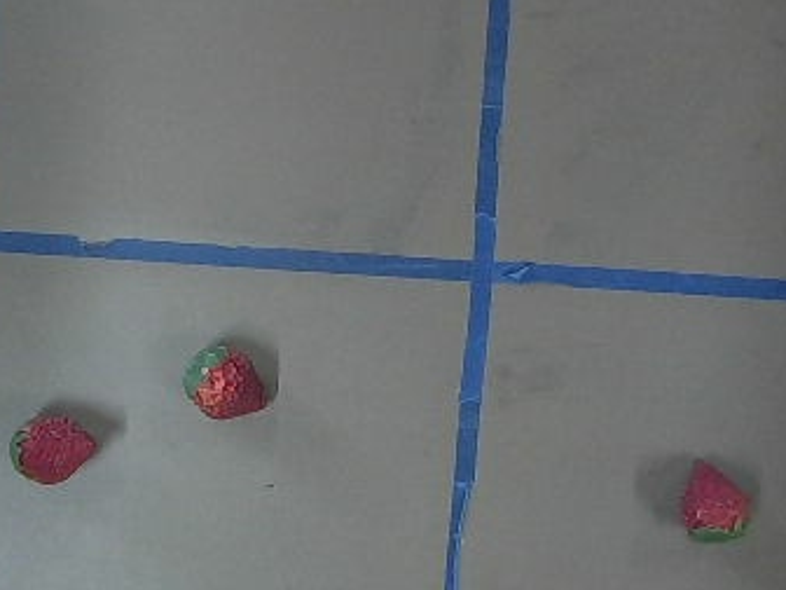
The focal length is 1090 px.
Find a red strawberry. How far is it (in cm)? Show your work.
Location: (714, 504)
Edge pixels: (705, 539), (727, 477)
Size in the image = √((727 − 705)² + (539 − 477)²) = 66 px
Actual size ≈ 3.0 cm
Distance = focal length × actual size / size in the image = 1090 × 3.0 / 66 = 49.5 cm
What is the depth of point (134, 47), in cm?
49.8
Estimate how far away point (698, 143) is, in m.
0.502
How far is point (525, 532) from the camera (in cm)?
51.8
